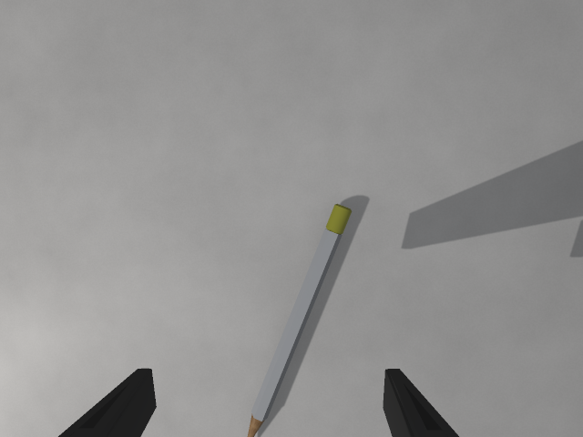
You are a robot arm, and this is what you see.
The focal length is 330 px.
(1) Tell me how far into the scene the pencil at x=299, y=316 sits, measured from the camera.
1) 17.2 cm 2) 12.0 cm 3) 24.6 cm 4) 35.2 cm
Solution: 1
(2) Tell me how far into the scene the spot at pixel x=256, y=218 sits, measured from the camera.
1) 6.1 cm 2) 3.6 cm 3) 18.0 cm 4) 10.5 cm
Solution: 3
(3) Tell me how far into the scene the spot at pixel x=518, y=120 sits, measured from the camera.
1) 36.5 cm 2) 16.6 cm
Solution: 2
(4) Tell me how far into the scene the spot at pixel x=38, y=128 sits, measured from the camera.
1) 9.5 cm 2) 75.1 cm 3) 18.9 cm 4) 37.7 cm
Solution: 3
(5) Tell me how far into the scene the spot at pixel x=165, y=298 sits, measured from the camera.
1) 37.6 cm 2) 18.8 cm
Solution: 2
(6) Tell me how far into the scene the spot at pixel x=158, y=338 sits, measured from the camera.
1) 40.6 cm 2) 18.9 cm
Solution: 2
